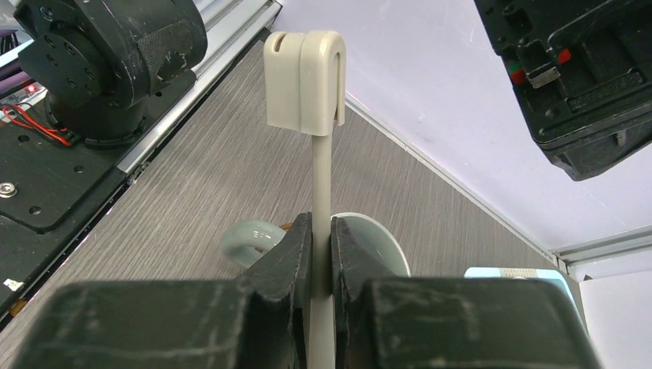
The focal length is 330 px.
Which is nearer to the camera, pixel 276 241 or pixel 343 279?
pixel 343 279

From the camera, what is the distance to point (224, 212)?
1.012 feet

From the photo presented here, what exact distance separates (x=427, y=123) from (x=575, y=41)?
0.456 m

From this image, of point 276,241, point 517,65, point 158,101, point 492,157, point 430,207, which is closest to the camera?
point 517,65

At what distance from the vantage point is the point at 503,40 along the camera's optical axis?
136 mm

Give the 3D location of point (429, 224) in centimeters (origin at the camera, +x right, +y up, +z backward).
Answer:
(14.0, -5.4, -45.8)

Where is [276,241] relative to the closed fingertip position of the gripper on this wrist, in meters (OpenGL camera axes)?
(-0.029, -0.018, -0.056)

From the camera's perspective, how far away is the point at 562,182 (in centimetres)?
56.6

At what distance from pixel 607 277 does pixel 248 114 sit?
704 mm

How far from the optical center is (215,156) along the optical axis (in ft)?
1.075

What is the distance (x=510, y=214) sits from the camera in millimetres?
661

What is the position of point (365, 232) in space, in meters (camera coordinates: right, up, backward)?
(0.028, -0.035, -0.248)

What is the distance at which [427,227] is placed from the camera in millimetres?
453

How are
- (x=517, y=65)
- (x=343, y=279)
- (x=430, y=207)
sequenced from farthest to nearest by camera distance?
(x=430, y=207) → (x=517, y=65) → (x=343, y=279)

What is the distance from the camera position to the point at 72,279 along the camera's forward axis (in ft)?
0.749

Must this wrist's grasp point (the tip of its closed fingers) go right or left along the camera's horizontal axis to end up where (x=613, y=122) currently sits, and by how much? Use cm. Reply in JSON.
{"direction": "right", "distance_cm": 9.9}

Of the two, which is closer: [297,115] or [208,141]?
[297,115]

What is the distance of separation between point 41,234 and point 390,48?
450mm

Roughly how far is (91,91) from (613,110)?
0.794 ft

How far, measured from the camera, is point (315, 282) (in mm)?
118

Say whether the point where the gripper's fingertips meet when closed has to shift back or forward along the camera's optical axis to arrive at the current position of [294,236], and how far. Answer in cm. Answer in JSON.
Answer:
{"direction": "back", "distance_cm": 3.6}

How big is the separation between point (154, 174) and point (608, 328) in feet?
2.422

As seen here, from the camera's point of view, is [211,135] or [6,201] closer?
[6,201]

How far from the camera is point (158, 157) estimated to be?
29.7cm

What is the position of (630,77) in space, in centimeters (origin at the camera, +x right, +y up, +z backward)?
(9.8, 3.5, -10.7)

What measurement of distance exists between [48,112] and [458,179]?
1.965 ft

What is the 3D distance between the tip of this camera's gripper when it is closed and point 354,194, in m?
0.259
